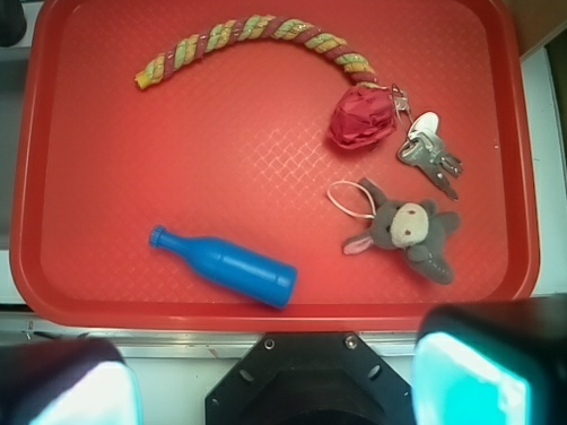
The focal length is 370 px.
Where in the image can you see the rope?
(262,31)

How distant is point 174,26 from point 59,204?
176 millimetres

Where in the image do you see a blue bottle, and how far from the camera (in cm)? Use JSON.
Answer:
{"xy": [228, 267], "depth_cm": 26.3}

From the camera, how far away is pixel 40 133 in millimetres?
287

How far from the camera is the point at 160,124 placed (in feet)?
0.984

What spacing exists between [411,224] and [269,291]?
11.0 cm

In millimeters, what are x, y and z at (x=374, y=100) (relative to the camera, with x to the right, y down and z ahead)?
(66, -81, 267)

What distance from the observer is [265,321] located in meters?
0.272

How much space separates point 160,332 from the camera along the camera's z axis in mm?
282

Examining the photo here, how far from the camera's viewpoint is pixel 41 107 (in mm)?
290

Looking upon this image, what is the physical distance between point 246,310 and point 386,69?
9.02 inches

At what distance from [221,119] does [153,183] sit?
2.99 inches

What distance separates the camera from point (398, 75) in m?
0.314

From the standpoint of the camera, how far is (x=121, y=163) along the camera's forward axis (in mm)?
295

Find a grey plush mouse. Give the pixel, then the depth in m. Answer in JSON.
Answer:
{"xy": [410, 228], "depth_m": 0.259}

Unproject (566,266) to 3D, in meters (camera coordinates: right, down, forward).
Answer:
(0.242, 0.046, 0.306)

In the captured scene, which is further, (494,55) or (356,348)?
(494,55)

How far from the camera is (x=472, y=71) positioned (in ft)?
1.042
